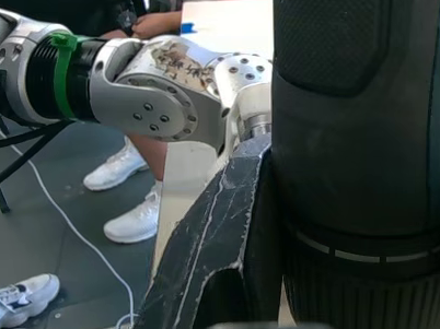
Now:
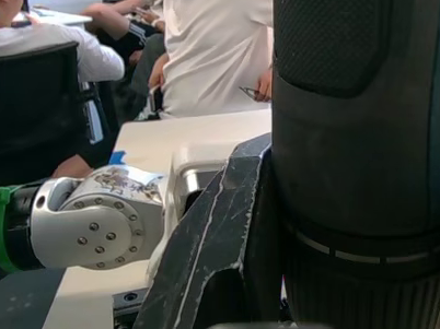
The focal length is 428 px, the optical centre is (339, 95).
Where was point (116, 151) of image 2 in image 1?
[184, 23]
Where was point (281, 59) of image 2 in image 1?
on the gripper
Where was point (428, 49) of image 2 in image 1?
on the gripper
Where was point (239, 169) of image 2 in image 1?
on the gripper
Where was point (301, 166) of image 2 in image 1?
on the gripper
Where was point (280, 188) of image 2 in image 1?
on the gripper
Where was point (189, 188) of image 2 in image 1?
out of view
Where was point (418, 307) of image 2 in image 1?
on the gripper
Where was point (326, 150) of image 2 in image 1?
on the gripper
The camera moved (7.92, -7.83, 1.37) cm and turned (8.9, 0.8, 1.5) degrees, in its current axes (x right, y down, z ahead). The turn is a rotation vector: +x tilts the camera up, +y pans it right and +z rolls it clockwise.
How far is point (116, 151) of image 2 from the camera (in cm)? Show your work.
Same point in image 1: (184, 23)
Lens distortion: small
With the camera's turn undone = (184, 23) rotated by (-8.9, -0.8, -1.5) degrees = (178, 94)
Parallax in x = 178 − 116 = 62 px
Pixels from centre = 178 − 339 = -161 px
Depth = (focal length × move right − pixels from centre × move ahead) / parallax = (428 × 7.92 − (-161) × 1.37) / 62 = (3389.76 − (-220.57)) / 62 = 3610.33 / 62 = 58.2 cm
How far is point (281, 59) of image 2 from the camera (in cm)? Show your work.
Same point in image 1: it moves with the camera, so can't triangulate
Estimated depth ≈ 6.8 cm
